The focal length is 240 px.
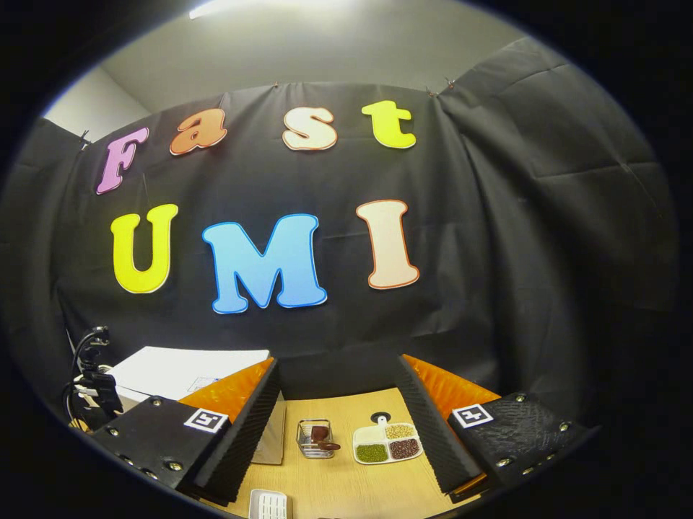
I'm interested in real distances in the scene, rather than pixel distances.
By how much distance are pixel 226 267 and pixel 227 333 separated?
0.725 ft

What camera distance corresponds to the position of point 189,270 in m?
0.560

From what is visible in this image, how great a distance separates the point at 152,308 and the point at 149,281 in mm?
101

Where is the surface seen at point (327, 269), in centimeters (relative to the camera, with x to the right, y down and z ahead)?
(-5.4, 3.1, 65.3)

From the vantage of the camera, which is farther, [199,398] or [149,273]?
[149,273]

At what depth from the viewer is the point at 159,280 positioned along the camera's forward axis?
0.524m

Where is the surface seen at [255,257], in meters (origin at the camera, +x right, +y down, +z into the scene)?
(-0.254, -0.007, 0.608)

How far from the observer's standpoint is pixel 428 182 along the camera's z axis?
0.726 meters

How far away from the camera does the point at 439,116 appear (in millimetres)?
729

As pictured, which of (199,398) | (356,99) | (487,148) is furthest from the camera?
(356,99)

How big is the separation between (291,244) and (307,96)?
676 millimetres

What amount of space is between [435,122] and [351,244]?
689 mm

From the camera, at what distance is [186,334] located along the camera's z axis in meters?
0.545

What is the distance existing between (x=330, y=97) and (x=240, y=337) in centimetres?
101.9

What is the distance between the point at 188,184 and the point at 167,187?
0.263ft

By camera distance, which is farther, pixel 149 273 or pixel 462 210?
pixel 462 210

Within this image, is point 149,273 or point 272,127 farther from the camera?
point 272,127

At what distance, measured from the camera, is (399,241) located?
27.39 inches

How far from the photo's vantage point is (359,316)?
656 mm

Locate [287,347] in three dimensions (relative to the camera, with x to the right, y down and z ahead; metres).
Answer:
(-0.167, 0.287, 0.605)

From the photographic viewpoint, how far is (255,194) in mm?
614

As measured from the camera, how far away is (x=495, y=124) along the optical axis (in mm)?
539

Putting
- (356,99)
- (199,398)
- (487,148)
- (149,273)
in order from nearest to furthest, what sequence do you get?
1. (199,398)
2. (149,273)
3. (487,148)
4. (356,99)
